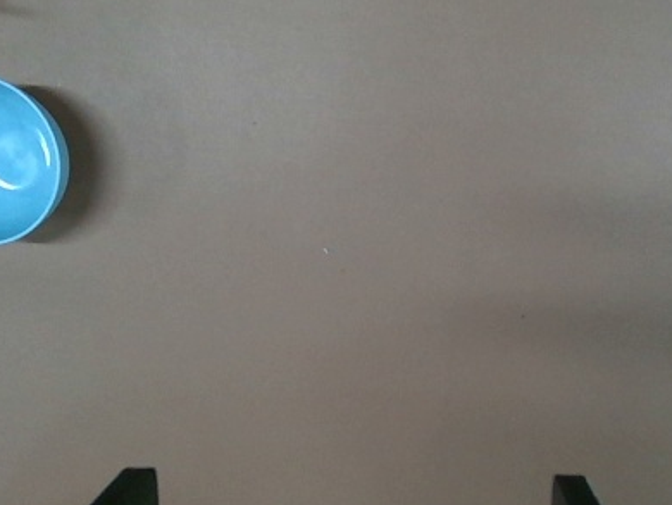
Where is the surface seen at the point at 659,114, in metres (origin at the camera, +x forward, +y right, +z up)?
(0.546, 0.276, 0.118)

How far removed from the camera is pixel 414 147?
572 millimetres

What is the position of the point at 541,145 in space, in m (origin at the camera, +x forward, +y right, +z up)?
(0.561, 0.177, 0.092)

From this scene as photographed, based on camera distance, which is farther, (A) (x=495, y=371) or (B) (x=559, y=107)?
(A) (x=495, y=371)

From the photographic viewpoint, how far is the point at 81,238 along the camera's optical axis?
2.013 ft

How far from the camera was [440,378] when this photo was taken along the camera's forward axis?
0.602 m

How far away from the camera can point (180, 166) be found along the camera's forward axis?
595mm

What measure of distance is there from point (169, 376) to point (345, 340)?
0.165 m

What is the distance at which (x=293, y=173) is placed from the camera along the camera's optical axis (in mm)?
585

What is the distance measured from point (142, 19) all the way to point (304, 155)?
17.6 cm

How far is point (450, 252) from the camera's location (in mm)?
583

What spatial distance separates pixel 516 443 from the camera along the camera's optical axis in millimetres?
604

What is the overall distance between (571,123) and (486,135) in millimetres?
73

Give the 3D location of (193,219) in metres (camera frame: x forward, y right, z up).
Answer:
(0.601, -0.124, 0.029)

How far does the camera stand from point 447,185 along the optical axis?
0.574 metres

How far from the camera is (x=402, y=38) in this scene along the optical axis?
559 mm

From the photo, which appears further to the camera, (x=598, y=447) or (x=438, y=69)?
(x=598, y=447)

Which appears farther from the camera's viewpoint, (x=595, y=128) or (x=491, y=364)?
(x=491, y=364)

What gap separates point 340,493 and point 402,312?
18.5 centimetres

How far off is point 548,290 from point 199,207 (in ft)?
1.040

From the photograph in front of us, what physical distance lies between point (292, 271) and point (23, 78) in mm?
282
